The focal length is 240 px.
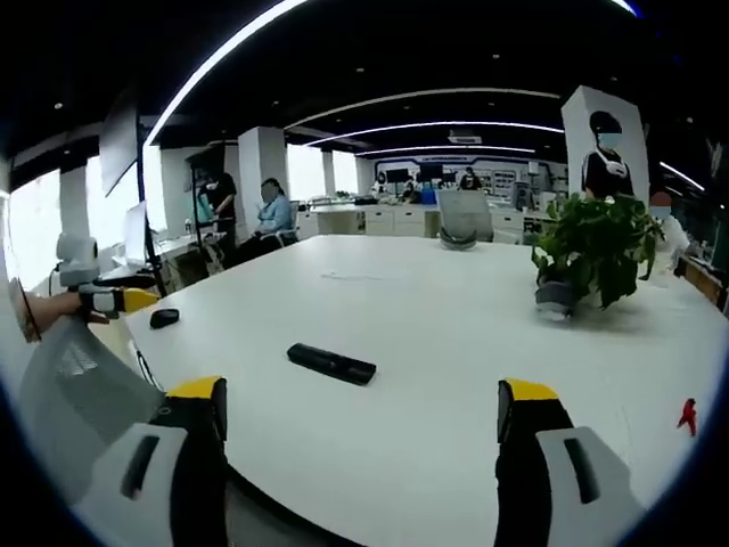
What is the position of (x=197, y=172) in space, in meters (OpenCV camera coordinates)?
(-1.444, -0.883, 1.598)

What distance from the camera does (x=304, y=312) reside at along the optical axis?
53.9 centimetres

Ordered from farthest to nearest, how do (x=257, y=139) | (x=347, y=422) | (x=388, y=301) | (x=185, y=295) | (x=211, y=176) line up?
(x=257, y=139)
(x=211, y=176)
(x=185, y=295)
(x=388, y=301)
(x=347, y=422)

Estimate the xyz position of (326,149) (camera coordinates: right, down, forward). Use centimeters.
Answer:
(-88.7, -303.1, 528.5)

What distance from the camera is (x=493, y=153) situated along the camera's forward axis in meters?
4.594

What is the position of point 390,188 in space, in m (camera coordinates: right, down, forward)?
(0.637, -1.957, 5.271)

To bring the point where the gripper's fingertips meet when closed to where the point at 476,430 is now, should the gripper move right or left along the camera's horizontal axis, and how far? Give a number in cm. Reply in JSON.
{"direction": "right", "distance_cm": 12.6}

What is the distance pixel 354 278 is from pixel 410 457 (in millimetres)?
555

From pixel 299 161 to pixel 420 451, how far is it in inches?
218.83

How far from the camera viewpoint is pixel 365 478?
0.180m

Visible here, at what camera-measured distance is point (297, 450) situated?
0.700 feet

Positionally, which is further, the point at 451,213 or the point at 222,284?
the point at 451,213

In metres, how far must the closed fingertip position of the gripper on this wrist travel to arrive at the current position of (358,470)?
0.166

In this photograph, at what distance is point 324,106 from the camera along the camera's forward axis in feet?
10.134

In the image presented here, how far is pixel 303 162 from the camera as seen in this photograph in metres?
4.941

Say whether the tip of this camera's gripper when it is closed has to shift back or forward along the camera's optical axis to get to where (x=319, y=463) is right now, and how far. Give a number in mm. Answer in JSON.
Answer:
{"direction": "forward", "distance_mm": 71}

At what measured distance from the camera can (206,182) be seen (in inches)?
65.18

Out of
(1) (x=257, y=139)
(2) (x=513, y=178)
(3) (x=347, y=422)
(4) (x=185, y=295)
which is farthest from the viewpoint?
(2) (x=513, y=178)

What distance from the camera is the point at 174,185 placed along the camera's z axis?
3245 millimetres

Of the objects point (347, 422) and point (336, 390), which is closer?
point (347, 422)

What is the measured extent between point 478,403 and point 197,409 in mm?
314

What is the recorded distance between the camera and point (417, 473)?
0.179 metres

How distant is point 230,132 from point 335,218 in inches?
106.56

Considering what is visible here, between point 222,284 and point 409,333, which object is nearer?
point 409,333

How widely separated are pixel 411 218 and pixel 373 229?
53.2cm

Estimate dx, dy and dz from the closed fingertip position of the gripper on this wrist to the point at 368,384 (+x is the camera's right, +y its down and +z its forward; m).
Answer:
(-0.003, 0.105, 0.192)

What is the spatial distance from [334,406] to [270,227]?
235.8 centimetres
